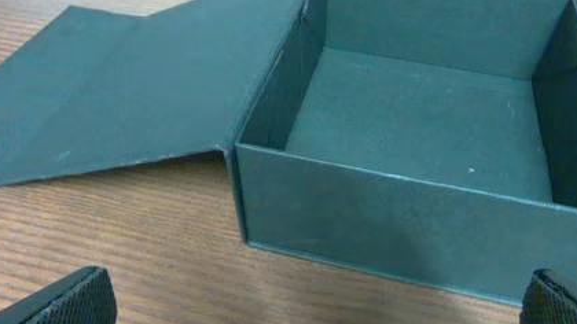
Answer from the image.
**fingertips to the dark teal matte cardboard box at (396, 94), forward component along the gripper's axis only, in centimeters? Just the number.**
25.5

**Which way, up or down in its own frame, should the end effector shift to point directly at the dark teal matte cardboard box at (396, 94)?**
down

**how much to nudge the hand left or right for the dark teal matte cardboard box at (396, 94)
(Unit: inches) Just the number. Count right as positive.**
+2.5

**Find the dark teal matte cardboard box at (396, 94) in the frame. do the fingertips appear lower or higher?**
lower

